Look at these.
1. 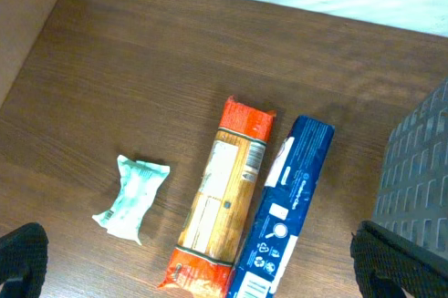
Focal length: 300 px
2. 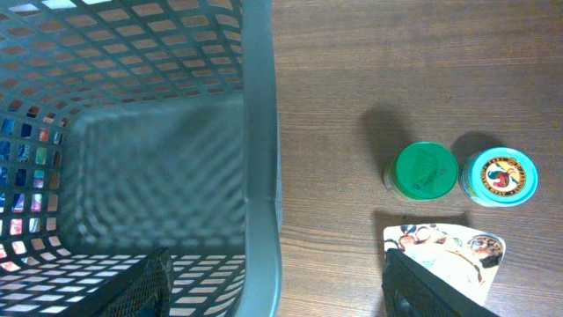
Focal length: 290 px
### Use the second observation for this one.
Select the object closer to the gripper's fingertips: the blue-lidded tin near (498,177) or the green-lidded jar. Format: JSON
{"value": "green-lidded jar"}

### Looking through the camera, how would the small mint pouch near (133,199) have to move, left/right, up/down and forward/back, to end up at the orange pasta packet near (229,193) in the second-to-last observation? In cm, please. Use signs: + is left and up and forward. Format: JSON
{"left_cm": -14.1, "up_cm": 1.0, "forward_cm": -1.0}

